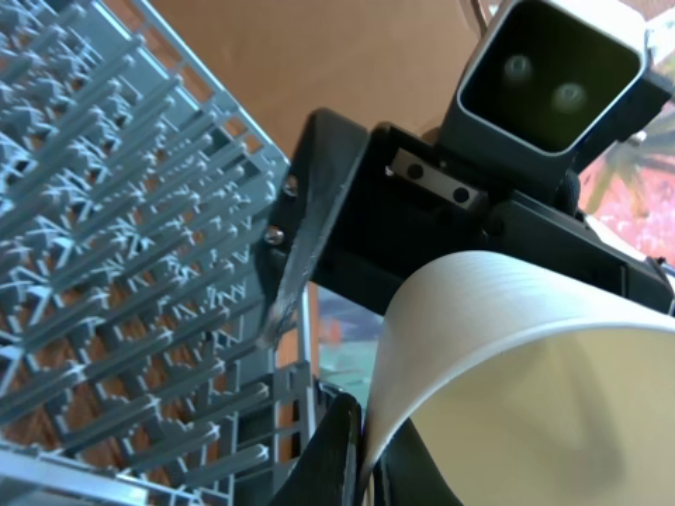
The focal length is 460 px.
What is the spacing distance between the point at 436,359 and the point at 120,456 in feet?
1.146

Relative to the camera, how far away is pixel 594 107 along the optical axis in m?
0.135

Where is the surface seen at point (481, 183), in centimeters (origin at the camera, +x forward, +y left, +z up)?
(17.3, -5.6, 2.7)

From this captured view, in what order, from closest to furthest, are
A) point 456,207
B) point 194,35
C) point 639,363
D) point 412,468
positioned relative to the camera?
point 412,468 < point 639,363 < point 456,207 < point 194,35

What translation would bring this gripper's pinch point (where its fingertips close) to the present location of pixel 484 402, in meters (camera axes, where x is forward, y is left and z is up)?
(0.035, -0.037, -0.010)

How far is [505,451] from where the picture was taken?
0.414 ft

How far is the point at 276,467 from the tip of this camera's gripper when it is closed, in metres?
0.357

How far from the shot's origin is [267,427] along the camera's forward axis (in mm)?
433

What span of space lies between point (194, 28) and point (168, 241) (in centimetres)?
41.0

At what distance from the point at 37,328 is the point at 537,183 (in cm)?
33.5

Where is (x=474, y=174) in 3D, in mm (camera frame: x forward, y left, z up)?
(173, -53, 30)

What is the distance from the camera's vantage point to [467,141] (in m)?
0.163

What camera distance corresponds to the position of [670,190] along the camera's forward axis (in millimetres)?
988

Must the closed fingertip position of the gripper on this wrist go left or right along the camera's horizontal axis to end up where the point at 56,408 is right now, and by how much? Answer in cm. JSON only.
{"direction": "left", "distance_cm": 19.3}

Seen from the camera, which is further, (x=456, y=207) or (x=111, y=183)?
(x=111, y=183)

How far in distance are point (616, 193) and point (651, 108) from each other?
1023mm

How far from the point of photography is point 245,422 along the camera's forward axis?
1.447 ft

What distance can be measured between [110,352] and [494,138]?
0.345m

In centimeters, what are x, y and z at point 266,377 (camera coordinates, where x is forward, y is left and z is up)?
(46.5, 7.1, -12.5)

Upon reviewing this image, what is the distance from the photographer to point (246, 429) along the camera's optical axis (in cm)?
43.7

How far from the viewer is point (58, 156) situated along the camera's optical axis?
15.69 inches

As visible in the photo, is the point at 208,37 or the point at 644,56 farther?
the point at 208,37

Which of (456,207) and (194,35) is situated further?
(194,35)

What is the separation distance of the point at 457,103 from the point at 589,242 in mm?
68

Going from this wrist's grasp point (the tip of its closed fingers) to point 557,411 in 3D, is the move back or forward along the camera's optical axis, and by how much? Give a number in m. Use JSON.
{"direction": "forward", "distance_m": 0.027}

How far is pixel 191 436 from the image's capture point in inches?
13.52

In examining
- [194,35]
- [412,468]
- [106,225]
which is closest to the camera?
[412,468]
